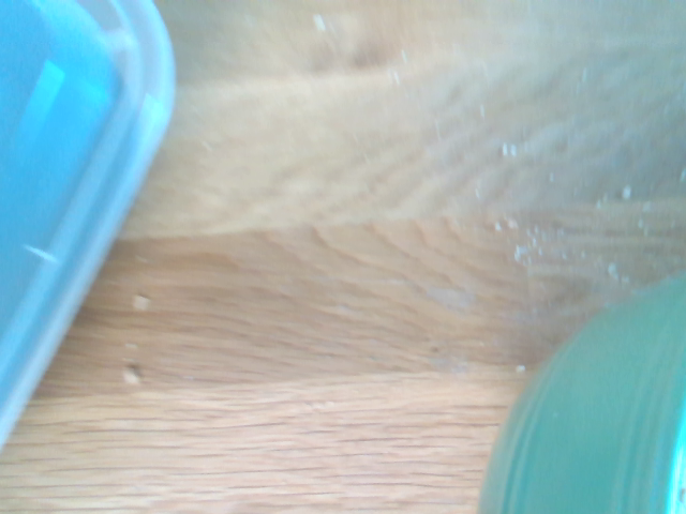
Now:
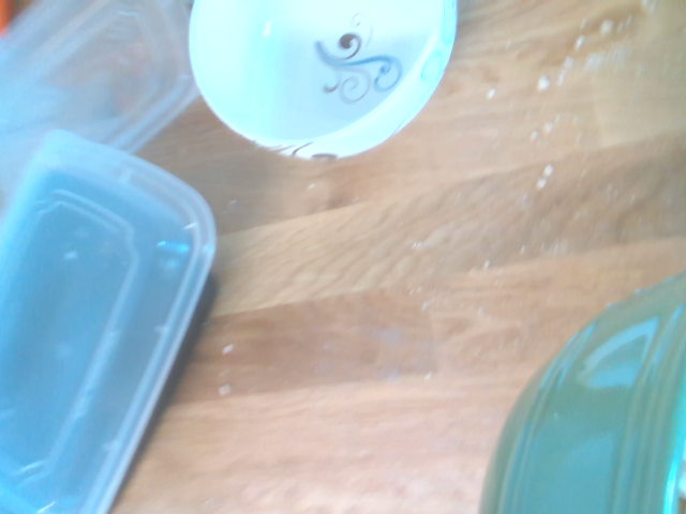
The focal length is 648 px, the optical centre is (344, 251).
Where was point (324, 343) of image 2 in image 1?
[334, 302]
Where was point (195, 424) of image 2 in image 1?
[66, 437]
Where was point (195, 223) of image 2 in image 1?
[131, 42]
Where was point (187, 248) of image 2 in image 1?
[107, 97]
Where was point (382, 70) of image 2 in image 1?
out of view
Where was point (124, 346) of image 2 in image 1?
out of view
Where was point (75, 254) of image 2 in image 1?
out of view
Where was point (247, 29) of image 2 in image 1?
out of view
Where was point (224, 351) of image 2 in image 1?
[136, 306]
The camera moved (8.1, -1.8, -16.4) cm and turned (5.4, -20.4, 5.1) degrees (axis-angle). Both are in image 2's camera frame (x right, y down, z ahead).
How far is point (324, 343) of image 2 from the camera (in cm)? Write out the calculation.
Same point in image 1: (334, 302)
Lens distortion: small
With the camera's turn undone = (334, 302) rotated by (-5.4, 20.4, -5.1) degrees = (583, 360)
Parallax in x = 583 - 324 = 259 px
Pixels from centre = 583 - 344 = 239 px
Depth = (focal length * move right - pixels from centre * move ahead) / parallax = (648 * 8.1 - 239 * (-16.4)) / 259 = (5248.8 - (-3919.6)) / 259 = 9168.4 / 259 = 35.4 cm
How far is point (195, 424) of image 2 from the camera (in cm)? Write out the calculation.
Same point in image 1: (66, 437)
Lens distortion: small
With the camera's turn undone = (66, 437) rotated by (-5.4, 20.4, -5.1) degrees = (326, 501)
Parallax in x = 326 - 195 = 131 px
Pixels from centre = 326 - 344 = -18 px
Depth = (focal length * move right - pixels from centre * move ahead) / parallax = (648 * 8.1 - (-18) * (-16.4)) / 131 = (5248.8 - 295.2) / 131 = 4953.6 / 131 = 37.8 cm
